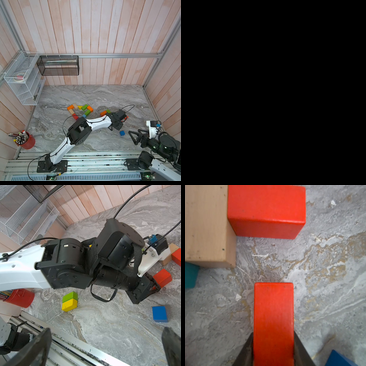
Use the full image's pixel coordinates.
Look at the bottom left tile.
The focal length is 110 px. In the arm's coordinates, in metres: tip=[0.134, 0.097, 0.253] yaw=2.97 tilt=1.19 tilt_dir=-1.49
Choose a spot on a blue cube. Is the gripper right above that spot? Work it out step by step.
Blue cube: pixel (159, 314)
Spot straight below the gripper: (162, 353)
Offset right in the image ≈ 0.019 m (measured parallel to the ground, though from here the point appears left of the landing spot)
Offset up in the image ≈ 0.072 m
Image right, in the arm's axes = (cos(yaw), sin(yaw)) = (cos(2.97), sin(2.97)) = (-0.985, 0.171)
Image up, in the arm's axes = (-sin(yaw), cos(yaw)) = (-0.171, -0.985)
Move = offset right × image right + offset up × image up = 0.019 × (-0.985, 0.171) + 0.072 × (-0.171, -0.985) = (-0.031, -0.068) m
Target = tip + move = (0.134, 0.097) + (-0.031, -0.068) = (0.103, 0.029) m
Distance to move = √((-0.031)² + (-0.068)²) = 0.075 m
Lined up (within 0.02 m)? 0.075 ≥ 0.02, so no
